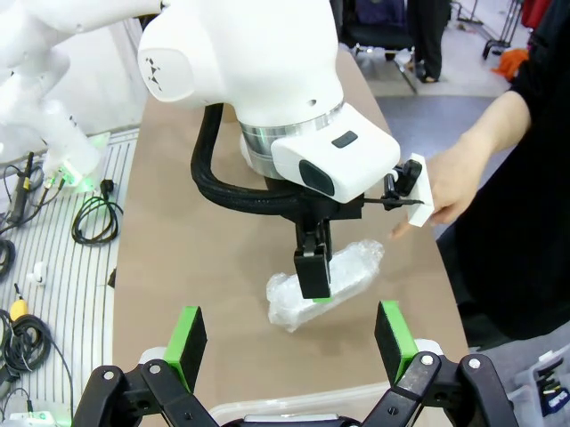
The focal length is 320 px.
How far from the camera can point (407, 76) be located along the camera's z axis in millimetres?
2268

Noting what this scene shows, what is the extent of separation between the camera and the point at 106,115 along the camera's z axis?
182.0 cm

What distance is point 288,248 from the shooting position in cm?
56.5

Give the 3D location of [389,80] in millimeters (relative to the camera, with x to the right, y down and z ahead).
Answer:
(802, -1073, 2254)

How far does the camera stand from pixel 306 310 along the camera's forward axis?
44.3 cm

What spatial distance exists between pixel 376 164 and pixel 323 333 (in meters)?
0.346

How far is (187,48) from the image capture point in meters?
0.189

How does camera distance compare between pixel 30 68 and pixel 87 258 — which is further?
pixel 87 258

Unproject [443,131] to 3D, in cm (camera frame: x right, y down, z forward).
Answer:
(107.0, -60.3, 197.2)

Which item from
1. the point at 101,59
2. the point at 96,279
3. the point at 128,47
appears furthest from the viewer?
the point at 128,47

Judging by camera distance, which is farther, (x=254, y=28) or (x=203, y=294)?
(x=203, y=294)

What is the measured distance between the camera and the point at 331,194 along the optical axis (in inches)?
8.62

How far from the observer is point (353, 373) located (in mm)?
449

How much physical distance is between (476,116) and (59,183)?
2.561 m

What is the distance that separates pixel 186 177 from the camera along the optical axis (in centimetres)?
65.8

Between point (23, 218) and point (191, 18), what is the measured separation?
3.237ft

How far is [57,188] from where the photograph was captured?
2.658 feet

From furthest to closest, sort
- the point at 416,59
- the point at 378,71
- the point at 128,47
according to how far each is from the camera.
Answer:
the point at 378,71 → the point at 416,59 → the point at 128,47

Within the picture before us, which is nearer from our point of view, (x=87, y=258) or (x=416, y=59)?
(x=87, y=258)

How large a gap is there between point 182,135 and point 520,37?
13.620 ft

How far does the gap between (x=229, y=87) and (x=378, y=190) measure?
0.464 meters

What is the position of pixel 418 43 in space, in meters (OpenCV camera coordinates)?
(0.987, -1.314, 2.024)

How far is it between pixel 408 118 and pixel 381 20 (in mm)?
780
